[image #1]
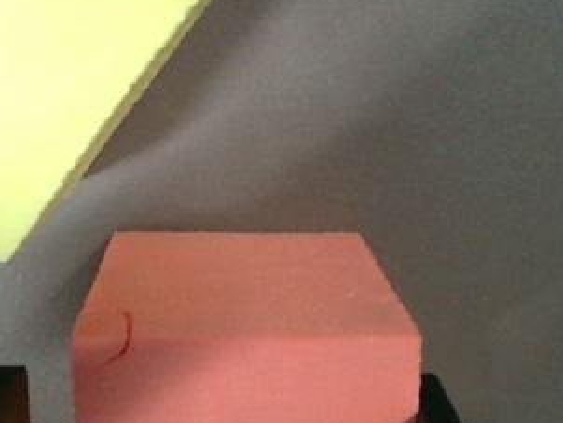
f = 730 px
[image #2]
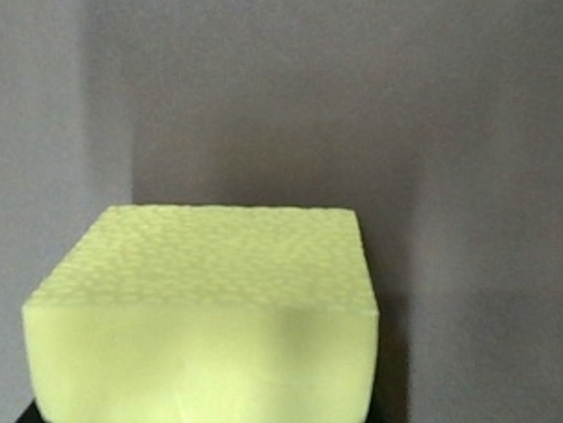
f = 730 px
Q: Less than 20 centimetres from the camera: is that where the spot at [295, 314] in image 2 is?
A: yes
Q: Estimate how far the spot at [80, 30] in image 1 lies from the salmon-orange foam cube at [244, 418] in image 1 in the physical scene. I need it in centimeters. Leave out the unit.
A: 7.4
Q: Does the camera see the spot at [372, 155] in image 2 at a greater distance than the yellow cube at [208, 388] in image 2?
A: yes
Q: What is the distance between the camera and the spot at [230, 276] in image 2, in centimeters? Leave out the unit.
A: 13.1
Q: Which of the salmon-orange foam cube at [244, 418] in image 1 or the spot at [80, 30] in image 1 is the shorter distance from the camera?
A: spot at [80, 30] in image 1
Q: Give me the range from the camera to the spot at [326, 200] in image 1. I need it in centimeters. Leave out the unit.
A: 18.4
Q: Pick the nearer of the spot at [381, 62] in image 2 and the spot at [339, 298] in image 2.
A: spot at [339, 298] in image 2
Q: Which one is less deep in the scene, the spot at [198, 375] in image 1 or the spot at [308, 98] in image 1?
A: spot at [198, 375] in image 1
